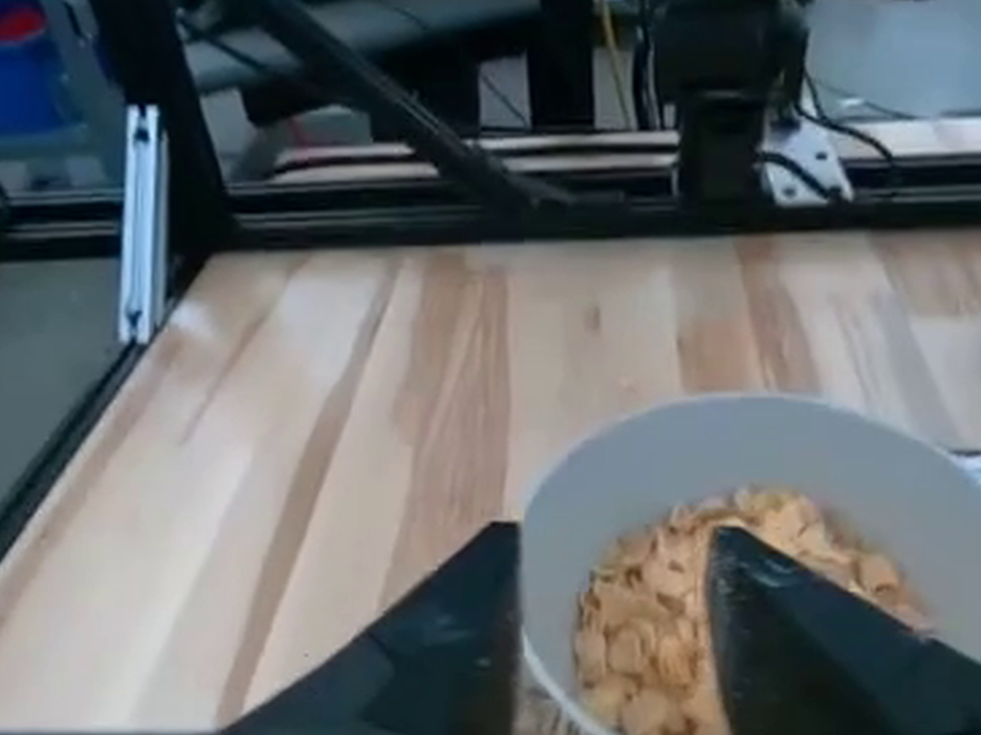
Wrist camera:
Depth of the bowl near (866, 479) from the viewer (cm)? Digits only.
34.3
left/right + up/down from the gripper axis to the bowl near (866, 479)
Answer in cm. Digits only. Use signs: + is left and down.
[-11.8, 8.8]
